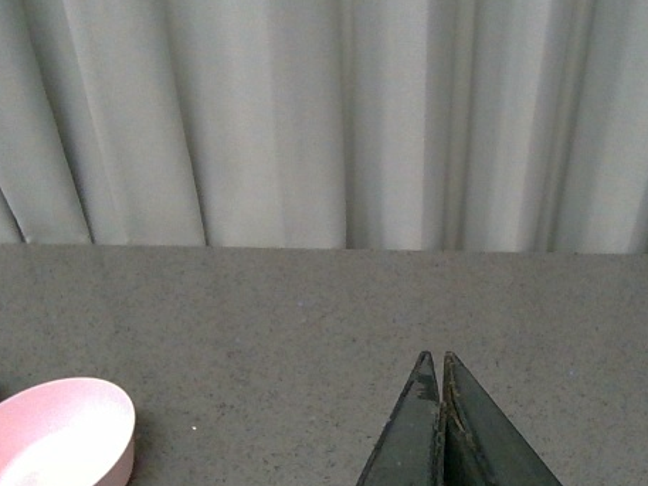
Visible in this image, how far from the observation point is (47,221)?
2.383 feet

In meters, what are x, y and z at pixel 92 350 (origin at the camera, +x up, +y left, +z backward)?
(-0.104, 0.221, -0.565)

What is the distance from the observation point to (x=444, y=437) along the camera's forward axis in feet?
0.268

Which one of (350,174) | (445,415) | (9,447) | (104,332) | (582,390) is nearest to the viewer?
(445,415)

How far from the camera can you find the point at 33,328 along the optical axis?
0.603 m

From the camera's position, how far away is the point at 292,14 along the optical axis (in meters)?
0.561

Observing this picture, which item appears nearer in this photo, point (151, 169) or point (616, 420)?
point (616, 420)

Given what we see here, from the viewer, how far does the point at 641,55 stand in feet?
1.828

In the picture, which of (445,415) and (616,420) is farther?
(616,420)

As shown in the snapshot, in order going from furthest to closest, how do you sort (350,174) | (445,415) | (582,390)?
(350,174)
(582,390)
(445,415)

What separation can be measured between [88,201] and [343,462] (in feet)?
1.573

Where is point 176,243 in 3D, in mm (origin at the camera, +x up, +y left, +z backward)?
(0, 184, -730)

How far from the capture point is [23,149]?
26.07 inches

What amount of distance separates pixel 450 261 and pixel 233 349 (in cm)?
27.7

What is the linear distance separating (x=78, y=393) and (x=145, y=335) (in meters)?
0.126

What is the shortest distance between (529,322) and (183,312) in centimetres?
36.0

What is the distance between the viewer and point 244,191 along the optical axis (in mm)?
683

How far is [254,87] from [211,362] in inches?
11.25

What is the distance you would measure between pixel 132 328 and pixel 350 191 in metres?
0.291

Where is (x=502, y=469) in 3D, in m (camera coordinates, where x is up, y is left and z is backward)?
(-0.029, -0.023, -0.070)

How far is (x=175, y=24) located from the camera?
1.956 ft

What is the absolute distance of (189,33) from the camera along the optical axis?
0.596 m
